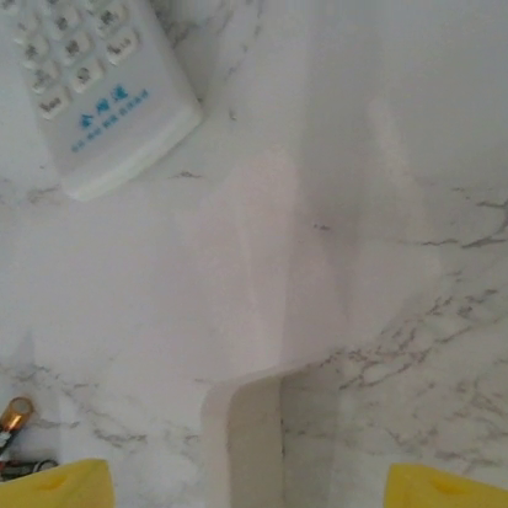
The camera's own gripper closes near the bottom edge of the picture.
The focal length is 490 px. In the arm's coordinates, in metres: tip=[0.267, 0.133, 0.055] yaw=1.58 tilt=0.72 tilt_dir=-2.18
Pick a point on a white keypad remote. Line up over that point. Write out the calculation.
White keypad remote: at (99, 86)
Spot straight below the gripper: (348, 428)
Offset right in the picture ≈ -0.066 m
Offset up in the picture ≈ 0.097 m
Picture right, in the arm's axes = (cos(yaw), sin(yaw)) = (cos(1.58), sin(1.58)) = (-0.009, 1.000)
Picture up, in the arm's axes = (-sin(yaw), cos(yaw)) = (-1.000, -0.009)
Move = offset right × picture right + offset up × picture up = -0.066 × (-0.009, 1.000) + 0.097 × (-1.000, -0.009) = (-0.096, -0.067) m
Target = tip + move = (0.267, 0.133) + (-0.096, -0.067) = (0.171, 0.066) m
Distance to move = √((-0.096)² + (-0.067)²) = 0.117 m
Lined up to begin with (within 0.02 m)? 0.117 ≥ 0.02, so no
